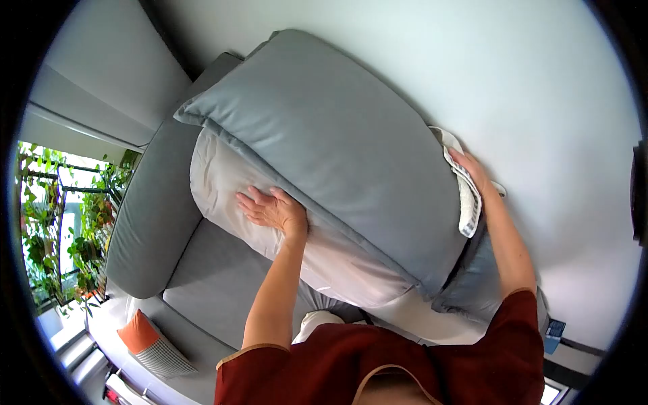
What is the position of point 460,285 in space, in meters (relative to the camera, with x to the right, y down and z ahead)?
(0.296, 0.207, 0.373)

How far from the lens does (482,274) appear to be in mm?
364

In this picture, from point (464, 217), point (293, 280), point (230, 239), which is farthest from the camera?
point (230, 239)

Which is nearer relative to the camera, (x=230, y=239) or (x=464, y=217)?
(x=464, y=217)

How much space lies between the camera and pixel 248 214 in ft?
1.455

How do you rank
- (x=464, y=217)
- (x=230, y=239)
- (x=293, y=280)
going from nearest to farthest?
(x=464, y=217), (x=293, y=280), (x=230, y=239)

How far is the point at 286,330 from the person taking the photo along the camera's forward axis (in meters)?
0.263

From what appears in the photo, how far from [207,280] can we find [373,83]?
87.8 cm

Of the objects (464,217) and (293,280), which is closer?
(464,217)

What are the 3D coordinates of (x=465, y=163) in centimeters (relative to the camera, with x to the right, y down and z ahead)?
(23.4, -5.4, 30.5)

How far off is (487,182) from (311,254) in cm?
39.8

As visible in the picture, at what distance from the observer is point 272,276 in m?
0.310

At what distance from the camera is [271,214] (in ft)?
1.400

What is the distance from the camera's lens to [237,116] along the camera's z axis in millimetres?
263

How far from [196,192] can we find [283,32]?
1.407 ft

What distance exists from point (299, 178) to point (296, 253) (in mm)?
160

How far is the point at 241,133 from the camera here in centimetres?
28.2

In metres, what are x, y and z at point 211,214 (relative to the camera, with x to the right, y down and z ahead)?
(-0.313, 0.052, 0.481)

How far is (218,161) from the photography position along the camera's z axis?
394 mm

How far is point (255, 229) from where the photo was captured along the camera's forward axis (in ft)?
1.529

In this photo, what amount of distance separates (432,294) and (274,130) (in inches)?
16.43

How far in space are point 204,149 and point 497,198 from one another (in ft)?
1.936
